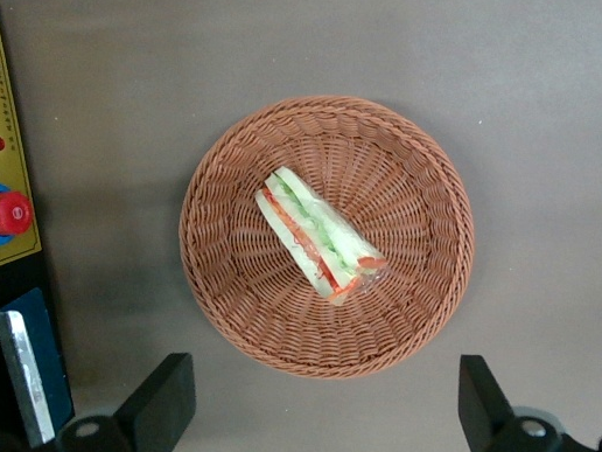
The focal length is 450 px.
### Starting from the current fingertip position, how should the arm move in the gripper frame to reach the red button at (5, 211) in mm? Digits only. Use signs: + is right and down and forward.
[-320, -13, 263]

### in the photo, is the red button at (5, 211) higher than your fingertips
yes

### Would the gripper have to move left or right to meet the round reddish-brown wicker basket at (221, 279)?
left

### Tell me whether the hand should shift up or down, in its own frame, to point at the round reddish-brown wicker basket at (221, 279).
down

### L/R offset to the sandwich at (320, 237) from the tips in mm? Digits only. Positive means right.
-24

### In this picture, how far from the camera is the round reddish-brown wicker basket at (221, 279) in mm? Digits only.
479

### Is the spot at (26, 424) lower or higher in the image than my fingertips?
lower

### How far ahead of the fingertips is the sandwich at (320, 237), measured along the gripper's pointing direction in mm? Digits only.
231

